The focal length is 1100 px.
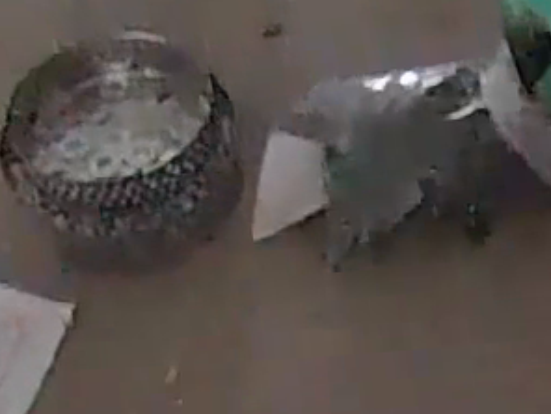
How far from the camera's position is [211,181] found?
0.579m

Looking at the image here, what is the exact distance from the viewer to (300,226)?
0.589 metres

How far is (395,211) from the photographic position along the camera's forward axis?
0.553m

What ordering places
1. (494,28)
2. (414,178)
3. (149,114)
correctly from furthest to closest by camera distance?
(494,28) → (149,114) → (414,178)

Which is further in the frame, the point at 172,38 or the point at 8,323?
the point at 172,38

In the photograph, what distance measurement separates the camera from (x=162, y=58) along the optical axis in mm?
624

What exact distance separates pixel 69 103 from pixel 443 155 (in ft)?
0.676

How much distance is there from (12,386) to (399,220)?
0.209 m

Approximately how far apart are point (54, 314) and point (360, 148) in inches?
6.97

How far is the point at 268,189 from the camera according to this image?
58.9 cm

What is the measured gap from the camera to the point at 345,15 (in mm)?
1171

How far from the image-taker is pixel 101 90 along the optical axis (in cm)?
61.4

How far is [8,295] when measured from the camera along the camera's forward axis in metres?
0.578

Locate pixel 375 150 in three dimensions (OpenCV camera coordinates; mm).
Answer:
(51, -29, 559)

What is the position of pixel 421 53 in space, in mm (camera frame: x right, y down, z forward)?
(152, -160, 1142)

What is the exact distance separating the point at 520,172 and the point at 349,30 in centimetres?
65.5

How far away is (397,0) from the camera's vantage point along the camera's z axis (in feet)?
3.706

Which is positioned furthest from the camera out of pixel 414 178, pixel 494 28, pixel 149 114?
pixel 494 28

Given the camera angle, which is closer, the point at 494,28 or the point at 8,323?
the point at 8,323

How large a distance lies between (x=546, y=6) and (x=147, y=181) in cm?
21.6

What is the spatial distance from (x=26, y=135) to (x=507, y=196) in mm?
252

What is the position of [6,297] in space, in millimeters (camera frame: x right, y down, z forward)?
(-138, 47, 577)
